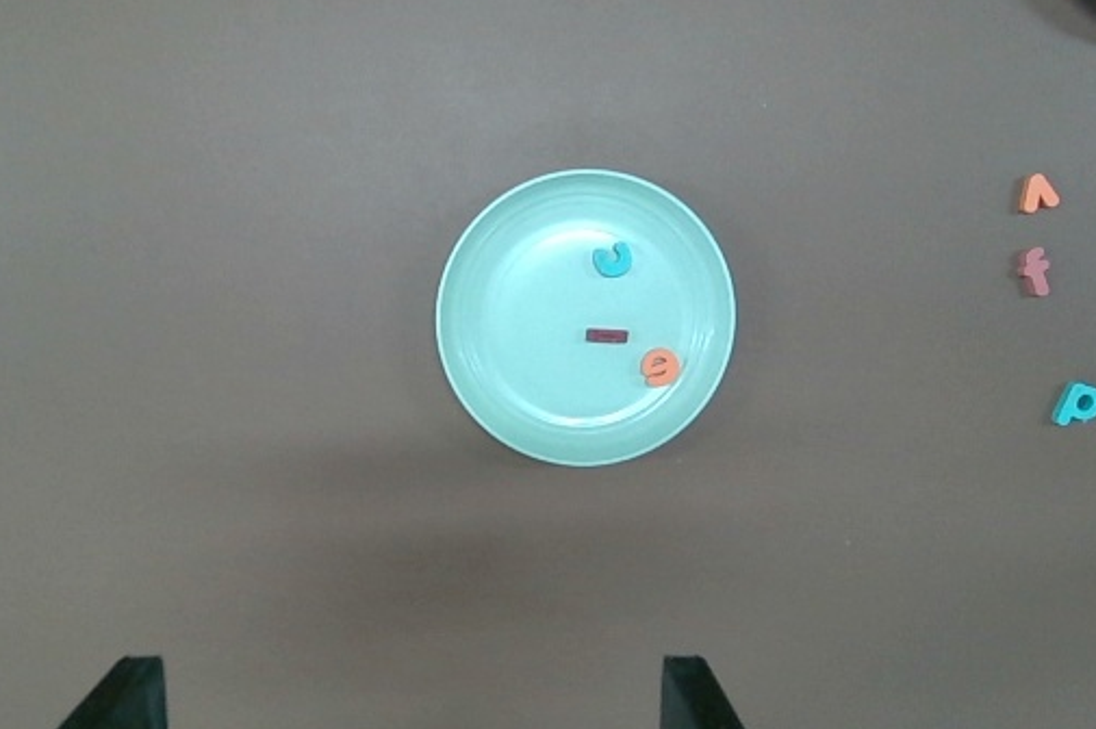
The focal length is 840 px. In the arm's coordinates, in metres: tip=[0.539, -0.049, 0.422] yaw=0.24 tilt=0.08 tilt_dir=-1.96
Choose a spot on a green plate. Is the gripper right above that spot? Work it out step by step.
Green plate: pixel (532, 276)
Going straight down, the gripper lands at: (483, 354)
Offset right in the picture ≈ 0.033 m
Offset up in the picture ≈ 0.053 m
Picture right, in the arm's axes = (cos(yaw), sin(yaw)) = (cos(0.24), sin(0.24)) = (0.971, 0.238)
Picture up, in the arm's axes = (-sin(yaw), cos(yaw)) = (-0.238, 0.971)
Move = offset right × picture right + offset up × picture up = 0.033 × (0.971, 0.238) + 0.053 × (-0.238, 0.971) = (0.019, 0.059) m
New position = tip + move = (0.539, -0.049) + (0.019, 0.059) = (0.558, 0.010) m
Length of the move = √(0.019² + 0.059²) = 0.062 m
Lined up (within 0.02 m)? 0.062 ≥ 0.02, so no
